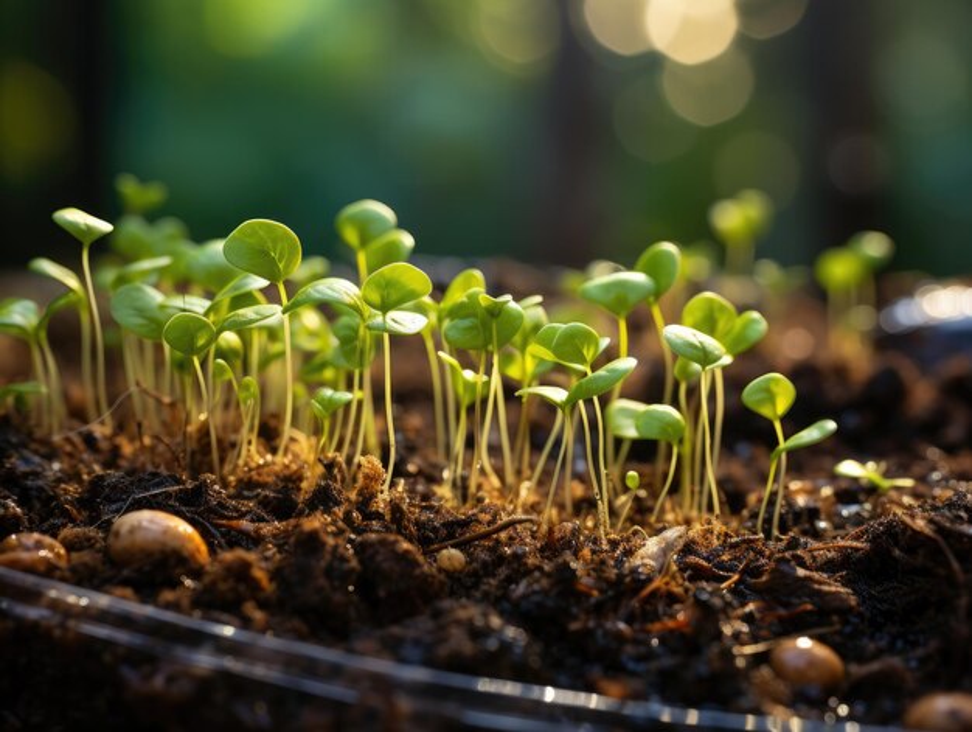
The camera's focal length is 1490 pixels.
Q1. Would you say the thin stem at [97, 334] or the brown pebble at [156, 540] is farther from the camera?
A1. the thin stem

Q2. The twig in soil at [482, 533] — depth?
A2. about 29 centimetres

Q3. From this vantage point, how far off is the sprout at [275, 269]?
A3. about 30 centimetres

Q4. Measure the brown pebble at [156, 540] for me, longest side.
A4. about 2 centimetres

Q5. Estimate the physical length of the thin stem at [97, 334] from the picture.
A5. about 4 centimetres

Q6. What is the distance between the camera and the green leaf at [329, 296]?
A6. about 28 centimetres

